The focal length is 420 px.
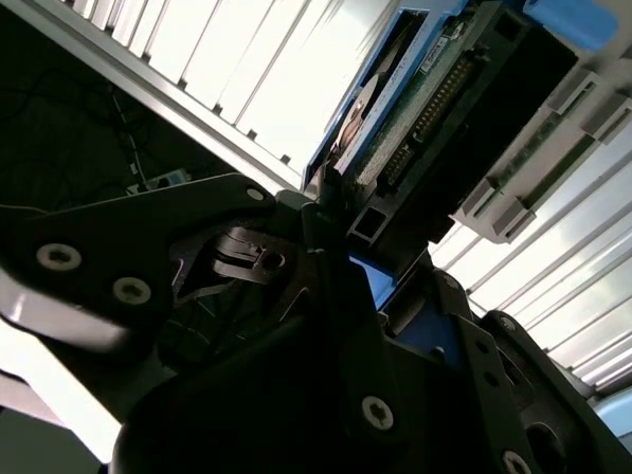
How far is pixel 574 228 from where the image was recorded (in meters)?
0.39

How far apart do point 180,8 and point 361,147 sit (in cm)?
30.5

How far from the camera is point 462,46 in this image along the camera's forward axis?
0.11 meters

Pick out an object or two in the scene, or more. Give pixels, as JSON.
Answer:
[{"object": "disk", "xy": [356, 117]}]

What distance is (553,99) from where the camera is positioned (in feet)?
1.10

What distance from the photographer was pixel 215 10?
1.179 feet

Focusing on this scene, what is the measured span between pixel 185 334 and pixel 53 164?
75.2 centimetres

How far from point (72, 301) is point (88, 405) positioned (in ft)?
0.06

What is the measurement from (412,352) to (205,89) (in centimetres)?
36.4

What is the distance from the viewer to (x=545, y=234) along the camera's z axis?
1.320 feet

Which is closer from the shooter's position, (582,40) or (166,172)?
(582,40)

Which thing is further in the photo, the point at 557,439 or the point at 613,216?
the point at 613,216

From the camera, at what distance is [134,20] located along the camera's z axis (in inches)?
14.73

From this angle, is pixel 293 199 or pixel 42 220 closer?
pixel 42 220

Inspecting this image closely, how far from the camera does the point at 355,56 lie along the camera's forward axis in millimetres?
359

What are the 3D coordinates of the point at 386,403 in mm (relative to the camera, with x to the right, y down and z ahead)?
(12, 28, 69)

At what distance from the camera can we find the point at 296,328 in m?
0.09

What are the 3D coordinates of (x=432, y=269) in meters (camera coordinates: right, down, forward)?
(0.037, 0.010, 0.132)
